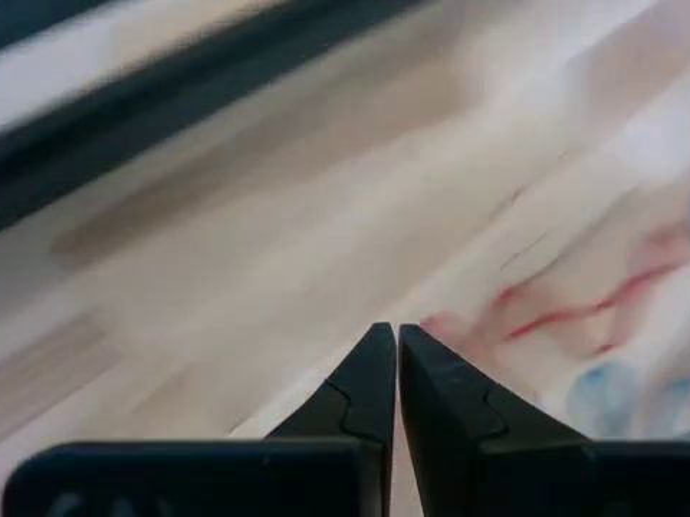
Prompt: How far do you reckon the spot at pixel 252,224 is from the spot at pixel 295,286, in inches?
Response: Around 1.1 in

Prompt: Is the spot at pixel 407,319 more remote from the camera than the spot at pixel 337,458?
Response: Yes

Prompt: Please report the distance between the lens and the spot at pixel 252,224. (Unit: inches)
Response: Around 6.9 in

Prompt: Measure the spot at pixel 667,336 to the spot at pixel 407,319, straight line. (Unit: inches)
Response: Around 6.7 in

